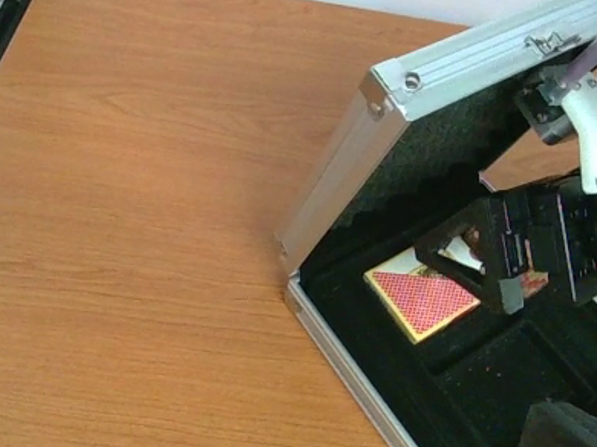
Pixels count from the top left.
Input: distance camera point 501,195
Options: 329 millimeters | 532 millimeters
Output: 329 millimeters
Input: How far does point 89,257 lie from the point of view of this shot?
Options: 302 millimeters | 688 millimeters | 456 millimeters
Output: 456 millimeters
Input: Would point 54,13 be farther from the viewpoint than point 129,336?
Options: Yes | No
Output: Yes
Input: What's the range from the camera to point 86,421?
Options: 389 millimeters | 103 millimeters | 200 millimeters
Output: 389 millimeters
Input: the camera and point 504,212 less than 160 millimeters apart?
Options: Yes | No
Output: No
